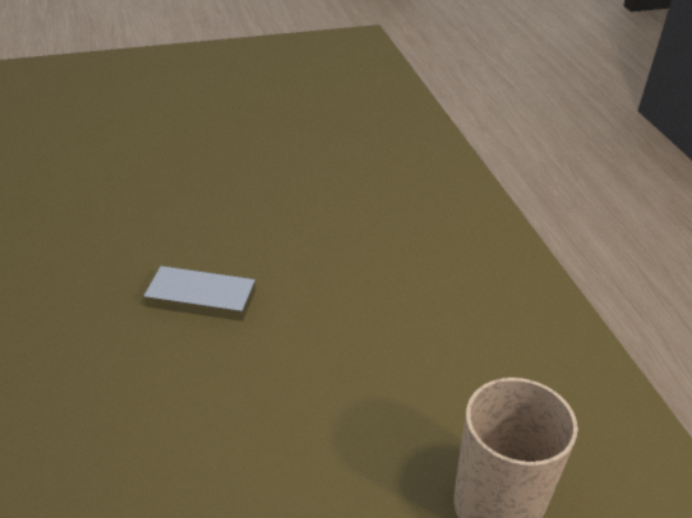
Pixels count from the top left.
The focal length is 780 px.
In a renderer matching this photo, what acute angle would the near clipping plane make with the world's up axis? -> Roughly 40°.
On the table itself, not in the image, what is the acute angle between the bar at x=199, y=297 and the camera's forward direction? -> Roughly 80°.
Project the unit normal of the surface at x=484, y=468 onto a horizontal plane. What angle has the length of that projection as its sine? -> Roughly 88°.
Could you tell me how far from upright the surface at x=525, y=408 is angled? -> Roughly 2°.
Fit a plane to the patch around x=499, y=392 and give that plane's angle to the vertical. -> Roughly 1°.
